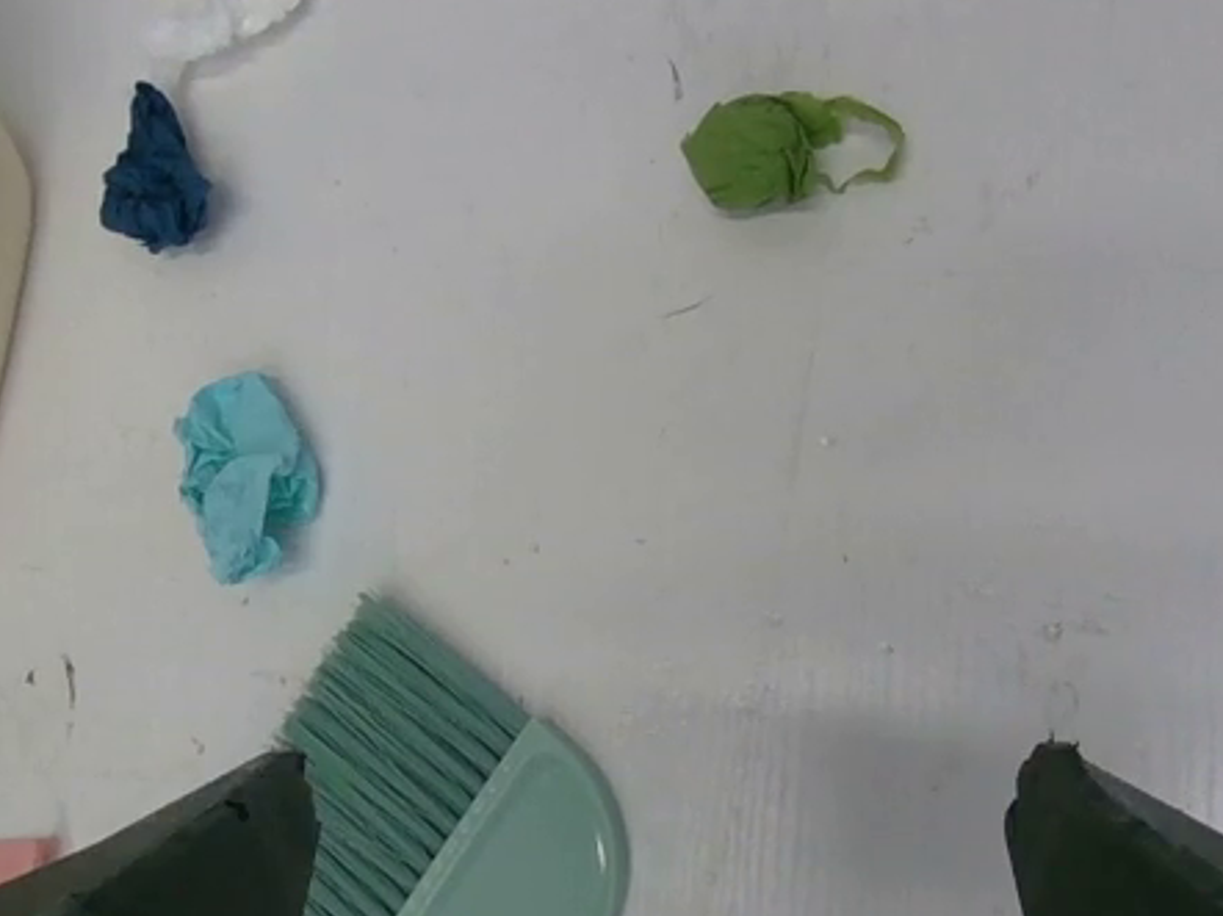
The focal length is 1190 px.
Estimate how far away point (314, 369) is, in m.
0.370
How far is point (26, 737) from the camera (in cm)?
39.0
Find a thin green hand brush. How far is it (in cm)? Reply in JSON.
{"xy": [469, 878], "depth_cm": 33.5}
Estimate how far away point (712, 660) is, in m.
0.320
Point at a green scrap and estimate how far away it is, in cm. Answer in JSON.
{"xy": [753, 139], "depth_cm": 32.1}
